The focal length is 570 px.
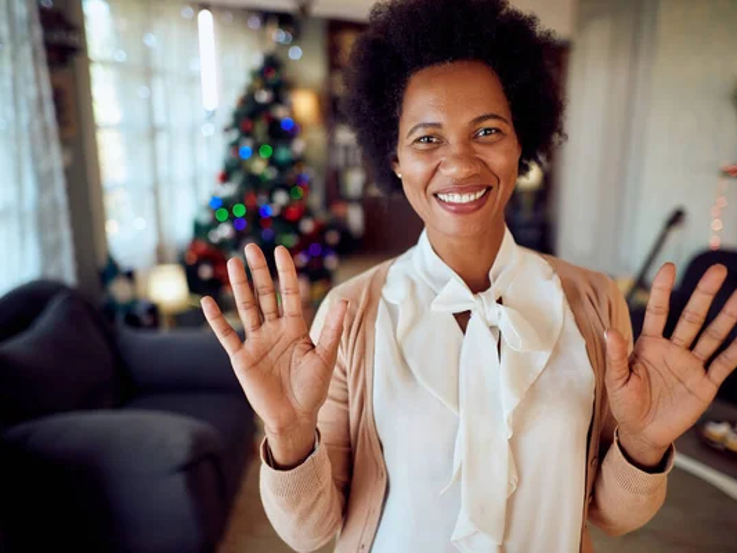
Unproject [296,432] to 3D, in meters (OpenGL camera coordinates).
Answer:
(-0.10, -0.21, -0.76)

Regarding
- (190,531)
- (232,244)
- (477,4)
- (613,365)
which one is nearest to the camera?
(613,365)

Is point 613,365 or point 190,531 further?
point 190,531

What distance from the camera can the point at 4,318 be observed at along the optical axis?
187 centimetres

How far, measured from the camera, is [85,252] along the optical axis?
3.05 metres

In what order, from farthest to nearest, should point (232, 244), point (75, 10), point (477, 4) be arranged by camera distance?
point (232, 244) → point (75, 10) → point (477, 4)

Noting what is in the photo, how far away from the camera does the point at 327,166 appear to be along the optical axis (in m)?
5.92

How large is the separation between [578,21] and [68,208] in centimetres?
463

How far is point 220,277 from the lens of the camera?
4060 millimetres

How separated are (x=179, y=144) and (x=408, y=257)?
340cm

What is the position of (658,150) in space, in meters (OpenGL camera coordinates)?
(2.47, 1.08, -4.86)

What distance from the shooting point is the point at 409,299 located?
2.90ft

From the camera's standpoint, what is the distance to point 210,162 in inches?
171

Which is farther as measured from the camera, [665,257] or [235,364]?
[665,257]

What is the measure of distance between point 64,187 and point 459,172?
7.63 feet

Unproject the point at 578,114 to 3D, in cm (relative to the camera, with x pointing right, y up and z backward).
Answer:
(197, 152, -534)

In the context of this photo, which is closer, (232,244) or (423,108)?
(423,108)

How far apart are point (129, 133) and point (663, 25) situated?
14.0 ft

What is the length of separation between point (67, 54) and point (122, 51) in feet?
1.96

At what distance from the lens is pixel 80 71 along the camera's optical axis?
9.58 feet

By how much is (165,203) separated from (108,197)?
0.59 meters

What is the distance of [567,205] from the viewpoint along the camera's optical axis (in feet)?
18.5

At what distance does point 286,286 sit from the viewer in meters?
0.76
